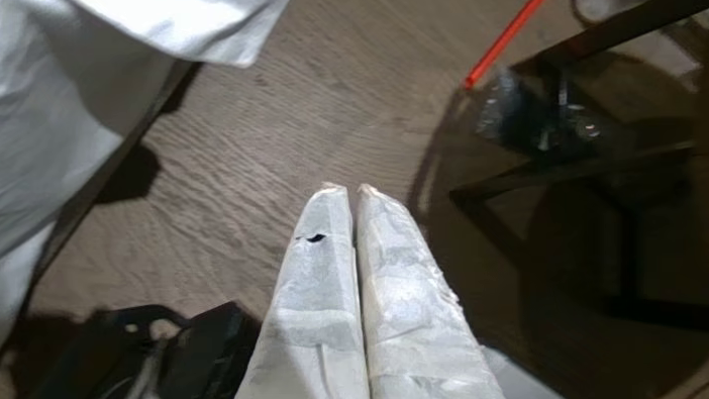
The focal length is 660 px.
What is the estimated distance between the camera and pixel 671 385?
0.96 meters

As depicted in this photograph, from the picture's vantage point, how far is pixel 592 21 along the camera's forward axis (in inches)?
38.33

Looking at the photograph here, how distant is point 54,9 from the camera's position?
253mm

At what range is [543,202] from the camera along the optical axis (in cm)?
92.0

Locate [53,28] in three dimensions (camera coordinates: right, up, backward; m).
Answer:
(-0.127, 0.072, -0.264)

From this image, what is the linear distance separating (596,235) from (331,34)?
461mm

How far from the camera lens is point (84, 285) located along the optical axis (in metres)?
0.75

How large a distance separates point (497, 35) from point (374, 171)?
26.7 cm

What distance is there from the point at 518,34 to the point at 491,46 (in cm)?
4.9

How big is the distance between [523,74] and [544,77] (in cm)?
3.1

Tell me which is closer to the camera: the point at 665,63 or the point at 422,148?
the point at 422,148

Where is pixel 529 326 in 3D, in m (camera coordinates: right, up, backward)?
(0.239, -0.176, -0.905)

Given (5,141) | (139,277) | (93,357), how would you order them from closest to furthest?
(5,141)
(93,357)
(139,277)

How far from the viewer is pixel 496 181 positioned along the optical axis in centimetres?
79.3

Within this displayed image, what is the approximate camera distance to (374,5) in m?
0.88

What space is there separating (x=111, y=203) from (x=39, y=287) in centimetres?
13.1

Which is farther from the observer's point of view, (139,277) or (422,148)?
(422,148)

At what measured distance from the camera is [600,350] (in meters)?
0.93

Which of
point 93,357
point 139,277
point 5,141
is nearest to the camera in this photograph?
point 5,141

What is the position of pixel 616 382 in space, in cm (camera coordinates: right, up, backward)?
(36.8, -26.0, -93.7)

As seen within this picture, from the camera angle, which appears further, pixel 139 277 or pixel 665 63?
pixel 665 63

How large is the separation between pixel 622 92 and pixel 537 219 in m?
0.24

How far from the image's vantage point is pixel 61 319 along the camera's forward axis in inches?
29.02
